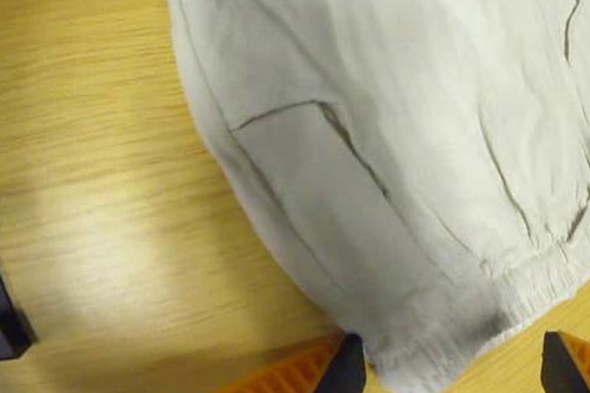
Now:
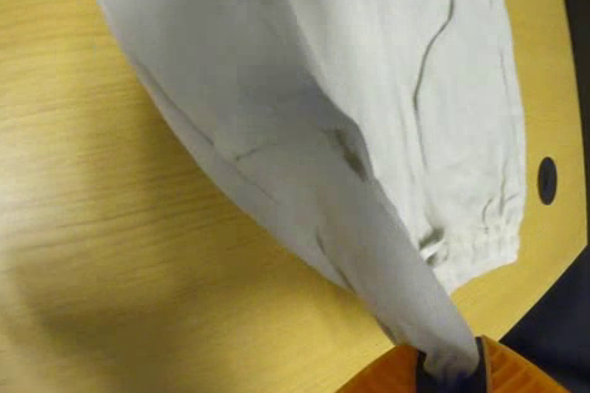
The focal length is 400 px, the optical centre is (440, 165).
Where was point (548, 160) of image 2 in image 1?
out of view
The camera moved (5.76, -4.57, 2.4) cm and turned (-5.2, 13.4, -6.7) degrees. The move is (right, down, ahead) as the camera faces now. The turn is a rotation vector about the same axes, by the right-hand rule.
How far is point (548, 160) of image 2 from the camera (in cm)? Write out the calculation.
In image 1: out of view, so can't triangulate
Depth by eye ≈ 42.6 cm
